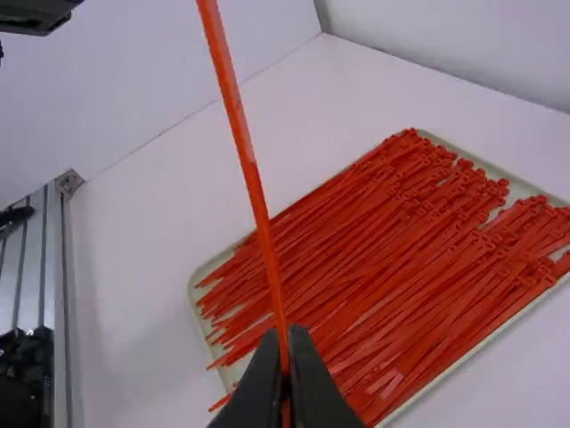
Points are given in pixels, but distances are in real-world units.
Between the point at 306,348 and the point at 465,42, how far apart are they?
58.6 centimetres

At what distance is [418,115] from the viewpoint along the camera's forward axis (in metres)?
0.507

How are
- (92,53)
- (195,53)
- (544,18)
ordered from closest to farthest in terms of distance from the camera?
(544,18) < (92,53) < (195,53)

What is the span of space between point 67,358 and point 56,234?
0.241 metres

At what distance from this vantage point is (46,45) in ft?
1.871

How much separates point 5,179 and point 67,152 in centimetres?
11.8

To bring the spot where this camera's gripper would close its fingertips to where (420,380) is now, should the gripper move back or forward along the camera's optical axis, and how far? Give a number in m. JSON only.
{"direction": "forward", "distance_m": 0.191}

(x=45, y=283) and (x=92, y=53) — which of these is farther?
(x=92, y=53)

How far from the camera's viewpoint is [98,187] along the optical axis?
0.685 meters

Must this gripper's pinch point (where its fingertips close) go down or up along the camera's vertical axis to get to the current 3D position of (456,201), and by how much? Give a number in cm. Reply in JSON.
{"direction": "up", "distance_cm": 5.3}

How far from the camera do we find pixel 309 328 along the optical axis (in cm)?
34.8

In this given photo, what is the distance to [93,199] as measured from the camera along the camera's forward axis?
0.662m

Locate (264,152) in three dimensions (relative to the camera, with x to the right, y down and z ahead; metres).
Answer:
(-0.035, -0.108, 0.572)

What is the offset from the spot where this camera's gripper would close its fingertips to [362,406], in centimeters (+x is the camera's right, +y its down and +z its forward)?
(6.2, 12.2, 19.4)

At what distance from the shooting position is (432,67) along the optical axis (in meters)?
0.599

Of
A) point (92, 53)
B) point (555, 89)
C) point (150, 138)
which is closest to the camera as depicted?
point (555, 89)

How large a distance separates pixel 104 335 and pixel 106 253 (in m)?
0.149

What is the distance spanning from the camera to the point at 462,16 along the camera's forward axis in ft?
1.626

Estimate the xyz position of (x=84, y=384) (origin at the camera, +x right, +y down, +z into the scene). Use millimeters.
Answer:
(-234, 193, 401)

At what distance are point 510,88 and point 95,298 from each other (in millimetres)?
656

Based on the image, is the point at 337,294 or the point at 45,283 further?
the point at 45,283

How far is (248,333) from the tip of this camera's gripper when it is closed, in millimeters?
293

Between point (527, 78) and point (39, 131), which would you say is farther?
point (39, 131)

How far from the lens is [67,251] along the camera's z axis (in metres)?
0.559

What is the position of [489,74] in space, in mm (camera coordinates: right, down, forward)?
(299, -211, 509)

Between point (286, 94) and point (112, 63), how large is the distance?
321mm

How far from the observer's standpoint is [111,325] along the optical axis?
1.456 ft
